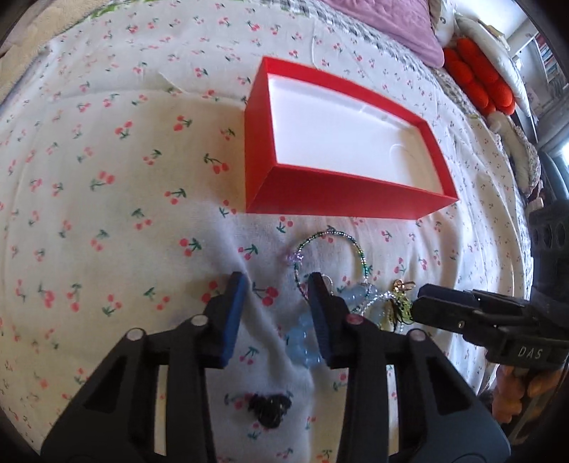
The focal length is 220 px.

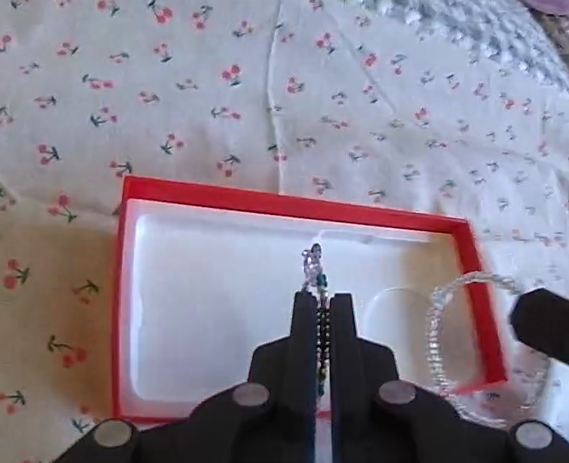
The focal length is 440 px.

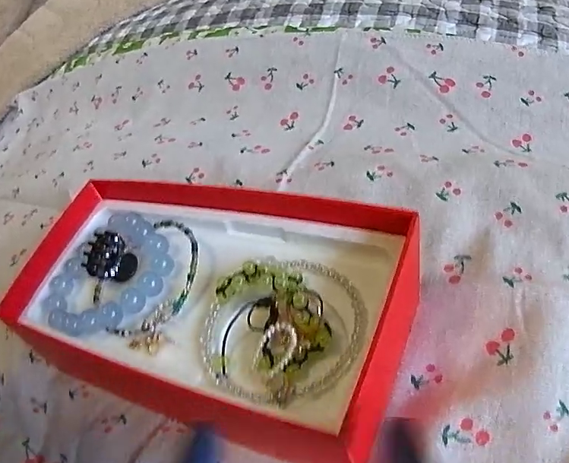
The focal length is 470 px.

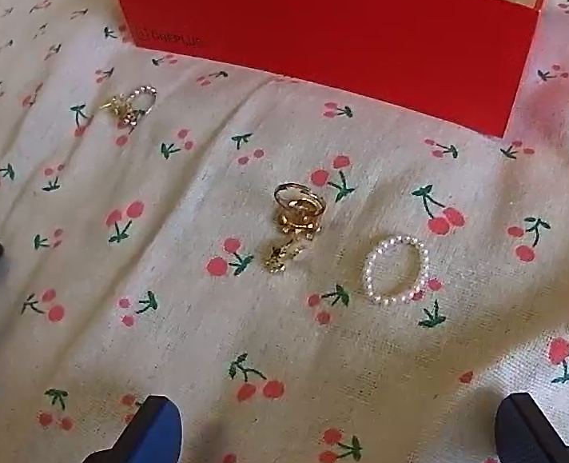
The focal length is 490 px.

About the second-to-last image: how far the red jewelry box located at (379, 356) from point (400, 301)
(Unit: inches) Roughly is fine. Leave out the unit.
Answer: 1
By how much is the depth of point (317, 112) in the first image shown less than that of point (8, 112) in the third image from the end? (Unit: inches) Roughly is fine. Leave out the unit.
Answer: 2
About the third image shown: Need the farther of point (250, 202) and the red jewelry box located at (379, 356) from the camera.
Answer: point (250, 202)
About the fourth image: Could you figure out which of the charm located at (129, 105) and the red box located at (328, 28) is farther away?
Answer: charm
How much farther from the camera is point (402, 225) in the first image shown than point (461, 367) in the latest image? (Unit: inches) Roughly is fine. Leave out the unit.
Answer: 3
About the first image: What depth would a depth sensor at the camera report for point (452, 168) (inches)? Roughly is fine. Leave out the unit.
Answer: 10
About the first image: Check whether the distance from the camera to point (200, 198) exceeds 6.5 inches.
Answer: no
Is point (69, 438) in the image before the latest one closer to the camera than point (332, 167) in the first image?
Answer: no
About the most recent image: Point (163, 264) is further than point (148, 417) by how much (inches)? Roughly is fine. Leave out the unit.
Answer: 2
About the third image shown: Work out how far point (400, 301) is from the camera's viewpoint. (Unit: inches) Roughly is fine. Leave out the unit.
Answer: 6
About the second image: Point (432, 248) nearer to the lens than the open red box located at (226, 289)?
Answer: no
